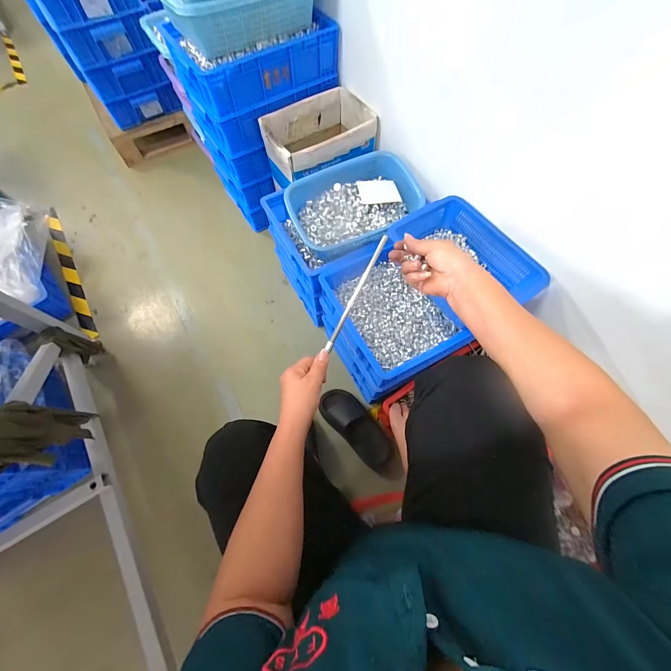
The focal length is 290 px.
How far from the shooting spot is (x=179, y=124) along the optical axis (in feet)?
4.349

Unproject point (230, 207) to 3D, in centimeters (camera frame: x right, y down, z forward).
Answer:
(-54.5, -66.0, 149.1)

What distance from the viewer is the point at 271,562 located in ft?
1.030

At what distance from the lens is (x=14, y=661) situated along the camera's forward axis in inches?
28.93

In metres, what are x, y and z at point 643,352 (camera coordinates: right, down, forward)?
(0.607, 0.034, 0.568)

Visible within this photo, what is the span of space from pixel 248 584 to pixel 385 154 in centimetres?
93.4

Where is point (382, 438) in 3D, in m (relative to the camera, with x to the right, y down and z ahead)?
(0.124, 0.272, 0.760)

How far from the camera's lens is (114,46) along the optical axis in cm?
103.9

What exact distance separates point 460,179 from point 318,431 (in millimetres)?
818

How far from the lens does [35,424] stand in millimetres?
549

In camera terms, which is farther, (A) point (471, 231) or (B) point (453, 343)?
(A) point (471, 231)

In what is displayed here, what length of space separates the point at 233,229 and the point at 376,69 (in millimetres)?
929

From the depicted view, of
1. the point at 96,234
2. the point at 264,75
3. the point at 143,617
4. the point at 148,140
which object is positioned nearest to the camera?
the point at 143,617

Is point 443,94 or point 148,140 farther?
point 148,140

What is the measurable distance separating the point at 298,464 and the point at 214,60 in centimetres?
97.4

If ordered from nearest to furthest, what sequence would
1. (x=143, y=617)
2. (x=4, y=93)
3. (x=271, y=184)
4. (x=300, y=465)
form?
(x=300, y=465) → (x=143, y=617) → (x=271, y=184) → (x=4, y=93)

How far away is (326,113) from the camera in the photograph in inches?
36.45

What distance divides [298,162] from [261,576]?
0.861m

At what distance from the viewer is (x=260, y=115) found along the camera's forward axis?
837 mm

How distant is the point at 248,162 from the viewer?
0.940 meters

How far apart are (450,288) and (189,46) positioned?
3.188 ft

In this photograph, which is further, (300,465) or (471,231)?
(471,231)

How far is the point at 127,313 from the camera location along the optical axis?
0.987m
